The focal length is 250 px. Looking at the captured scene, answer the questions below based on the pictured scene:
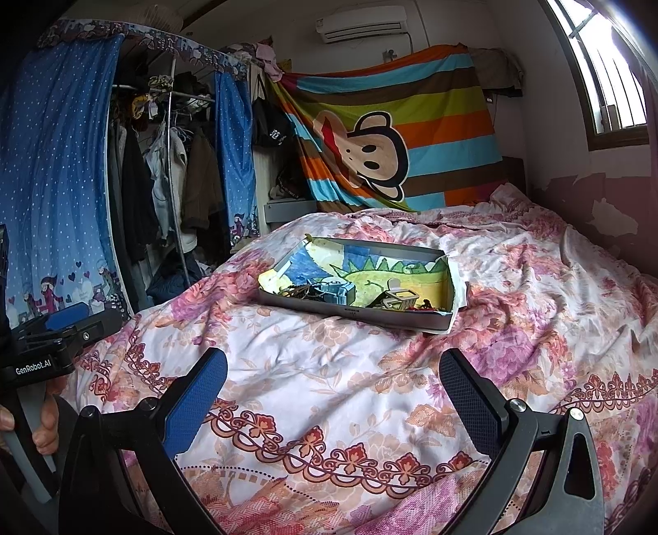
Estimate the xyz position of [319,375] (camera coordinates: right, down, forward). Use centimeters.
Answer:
(-1.4, 11.9, 29.4)

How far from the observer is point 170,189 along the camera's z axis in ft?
3.09

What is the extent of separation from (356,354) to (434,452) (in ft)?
0.62

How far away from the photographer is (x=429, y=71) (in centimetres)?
129.5

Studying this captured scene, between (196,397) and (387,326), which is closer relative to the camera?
(196,397)

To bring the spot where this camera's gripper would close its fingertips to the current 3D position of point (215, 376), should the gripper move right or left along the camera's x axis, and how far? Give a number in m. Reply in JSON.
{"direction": "left", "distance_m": 0.051}

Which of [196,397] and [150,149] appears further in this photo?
[150,149]

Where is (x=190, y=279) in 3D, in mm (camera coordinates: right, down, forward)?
(-757, 11, 1212)

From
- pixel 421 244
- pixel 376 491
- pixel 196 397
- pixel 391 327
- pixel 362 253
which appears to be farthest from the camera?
pixel 421 244

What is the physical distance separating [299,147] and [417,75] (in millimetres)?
1071

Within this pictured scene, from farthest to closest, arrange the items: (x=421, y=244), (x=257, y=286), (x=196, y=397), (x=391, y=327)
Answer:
1. (x=421, y=244)
2. (x=257, y=286)
3. (x=391, y=327)
4. (x=196, y=397)

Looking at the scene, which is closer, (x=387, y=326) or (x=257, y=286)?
(x=387, y=326)

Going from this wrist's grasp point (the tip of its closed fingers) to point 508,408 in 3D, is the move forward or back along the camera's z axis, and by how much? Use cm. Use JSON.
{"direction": "back", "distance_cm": 6.9}

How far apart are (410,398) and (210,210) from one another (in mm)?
1230

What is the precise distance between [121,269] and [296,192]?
46.07 inches

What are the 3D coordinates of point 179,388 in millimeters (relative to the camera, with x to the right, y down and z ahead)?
(-55, 40, 73)

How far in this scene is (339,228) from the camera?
32.57 inches

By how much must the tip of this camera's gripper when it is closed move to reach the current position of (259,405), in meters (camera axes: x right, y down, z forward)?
(-0.068, 0.083, 0.079)

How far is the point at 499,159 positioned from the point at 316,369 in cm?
185.2

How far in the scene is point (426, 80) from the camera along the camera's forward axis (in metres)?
1.33

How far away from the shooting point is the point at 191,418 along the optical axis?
71mm

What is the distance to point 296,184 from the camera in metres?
1.59

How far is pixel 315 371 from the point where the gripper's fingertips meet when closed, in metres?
0.20

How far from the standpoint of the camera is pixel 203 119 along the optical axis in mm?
1120

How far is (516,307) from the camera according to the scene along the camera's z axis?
0.34m

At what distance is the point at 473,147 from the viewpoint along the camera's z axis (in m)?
1.41

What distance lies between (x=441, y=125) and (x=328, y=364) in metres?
1.80
